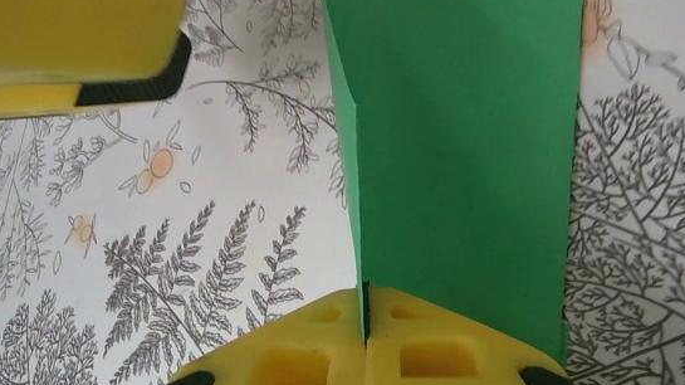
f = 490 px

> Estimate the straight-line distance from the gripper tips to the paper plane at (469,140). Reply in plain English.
I'd put it at 5.2 centimetres.
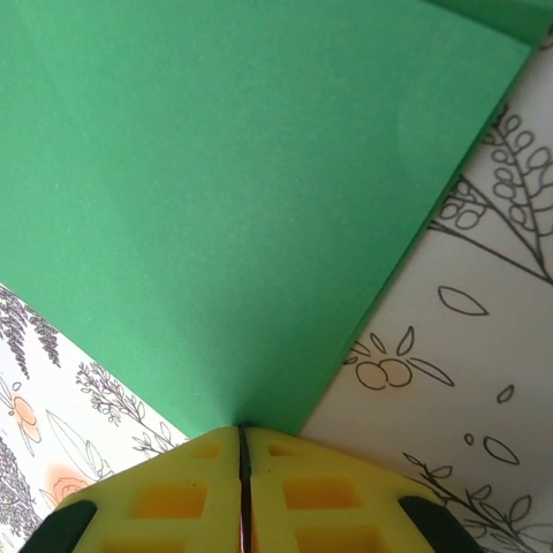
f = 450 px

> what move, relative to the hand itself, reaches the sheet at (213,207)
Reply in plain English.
It needs 0.6 centimetres left, 5.0 centimetres up and 0.3 centimetres forward.
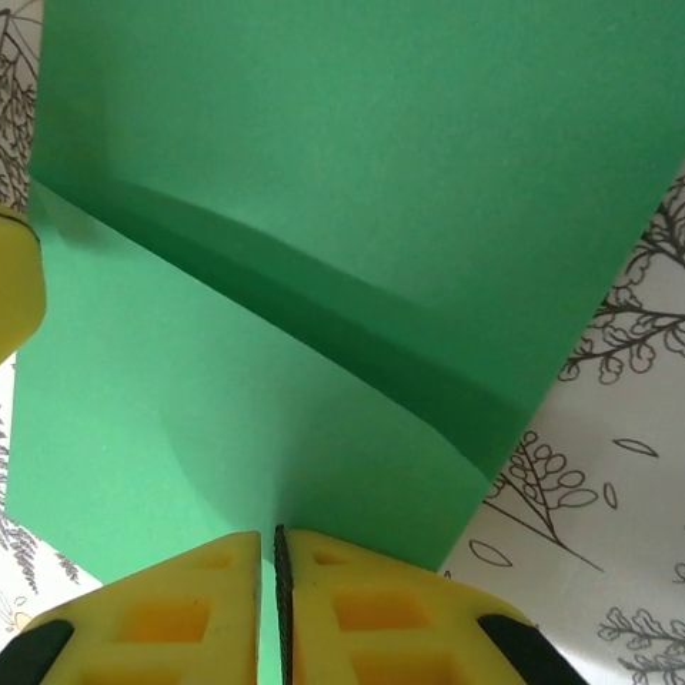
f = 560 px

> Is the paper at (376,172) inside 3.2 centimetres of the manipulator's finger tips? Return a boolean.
false
